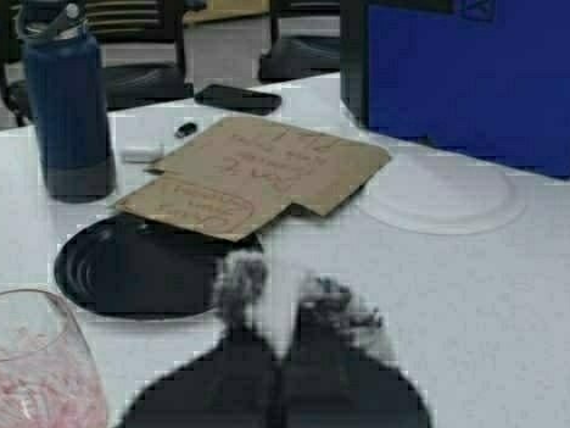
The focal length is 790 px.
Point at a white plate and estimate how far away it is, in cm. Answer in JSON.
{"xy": [440, 194], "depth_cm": 95.1}
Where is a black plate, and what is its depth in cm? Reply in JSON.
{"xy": [141, 262], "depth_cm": 83.6}
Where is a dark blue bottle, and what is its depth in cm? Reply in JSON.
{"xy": [68, 103], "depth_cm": 87.3}
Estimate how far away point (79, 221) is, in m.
0.909
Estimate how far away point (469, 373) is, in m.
0.696
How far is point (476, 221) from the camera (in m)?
0.907
